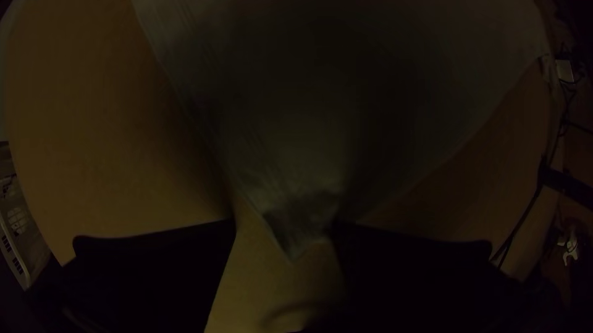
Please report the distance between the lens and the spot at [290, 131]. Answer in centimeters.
Relative to the camera, the spot at [290, 131] sits at a depth of 9.8 centimetres.

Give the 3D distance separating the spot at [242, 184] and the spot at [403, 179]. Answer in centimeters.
The spot at [242, 184] and the spot at [403, 179] sit about 8.7 centimetres from each other.

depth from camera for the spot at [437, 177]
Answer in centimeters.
Relative to the camera, the spot at [437, 177] sits at a depth of 10.9 centimetres.

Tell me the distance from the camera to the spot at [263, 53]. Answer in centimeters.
Relative to the camera, the spot at [263, 53] sits at a depth of 9.2 centimetres.

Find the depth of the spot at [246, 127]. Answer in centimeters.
The image puts the spot at [246, 127] at a depth of 10.0 centimetres.

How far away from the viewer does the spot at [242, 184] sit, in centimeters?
In camera coordinates, the spot at [242, 184] has a depth of 10.7 centimetres.

